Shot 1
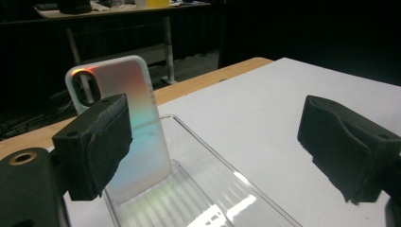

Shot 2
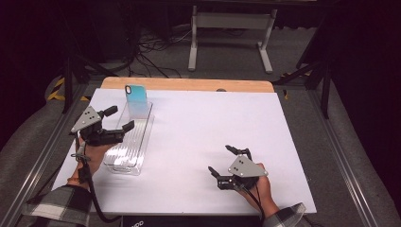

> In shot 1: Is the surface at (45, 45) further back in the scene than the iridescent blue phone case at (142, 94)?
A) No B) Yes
B)
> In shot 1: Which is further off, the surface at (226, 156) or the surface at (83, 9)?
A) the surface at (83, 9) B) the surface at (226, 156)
A)
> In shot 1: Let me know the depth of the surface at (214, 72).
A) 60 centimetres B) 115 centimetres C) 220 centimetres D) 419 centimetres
A)
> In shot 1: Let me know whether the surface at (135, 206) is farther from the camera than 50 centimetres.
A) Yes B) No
B)
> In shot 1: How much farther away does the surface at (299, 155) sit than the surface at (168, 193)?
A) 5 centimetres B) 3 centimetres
A)
